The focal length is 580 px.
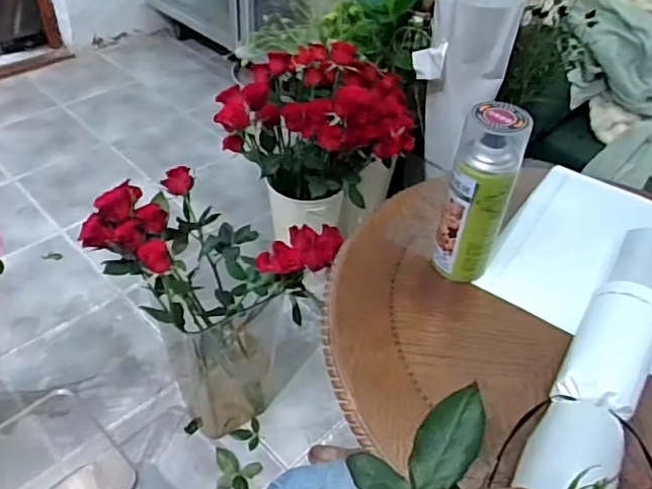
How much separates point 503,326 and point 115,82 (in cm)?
195.8

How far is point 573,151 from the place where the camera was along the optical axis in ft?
4.57

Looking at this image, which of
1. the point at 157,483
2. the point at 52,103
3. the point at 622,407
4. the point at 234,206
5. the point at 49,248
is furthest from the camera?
the point at 52,103

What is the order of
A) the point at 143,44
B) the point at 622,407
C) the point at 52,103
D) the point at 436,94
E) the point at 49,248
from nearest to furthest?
1. the point at 622,407
2. the point at 436,94
3. the point at 49,248
4. the point at 52,103
5. the point at 143,44

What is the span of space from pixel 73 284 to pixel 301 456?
0.72 metres

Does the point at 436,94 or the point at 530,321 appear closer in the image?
the point at 530,321

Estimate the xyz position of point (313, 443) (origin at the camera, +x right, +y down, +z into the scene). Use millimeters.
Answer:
(-25, 390, 1130)

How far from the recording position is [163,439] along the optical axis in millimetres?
1140

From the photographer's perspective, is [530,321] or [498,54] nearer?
[530,321]

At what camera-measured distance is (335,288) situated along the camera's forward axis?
64.9cm

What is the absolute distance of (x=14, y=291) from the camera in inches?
54.54

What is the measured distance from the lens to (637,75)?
134.0 centimetres

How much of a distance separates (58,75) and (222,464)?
174.8 cm

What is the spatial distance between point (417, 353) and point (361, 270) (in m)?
0.12

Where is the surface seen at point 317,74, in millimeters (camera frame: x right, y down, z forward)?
(-19, -369, 1251)

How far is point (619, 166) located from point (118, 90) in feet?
5.60

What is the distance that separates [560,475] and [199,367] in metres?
0.62

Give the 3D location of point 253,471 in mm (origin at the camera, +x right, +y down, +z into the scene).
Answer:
(-135, 424, 1077)

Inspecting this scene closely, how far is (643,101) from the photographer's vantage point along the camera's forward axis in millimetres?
1326

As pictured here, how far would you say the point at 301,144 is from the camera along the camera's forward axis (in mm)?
1156

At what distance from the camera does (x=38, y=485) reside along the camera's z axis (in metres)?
1.08

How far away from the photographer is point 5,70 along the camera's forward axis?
2.24 meters
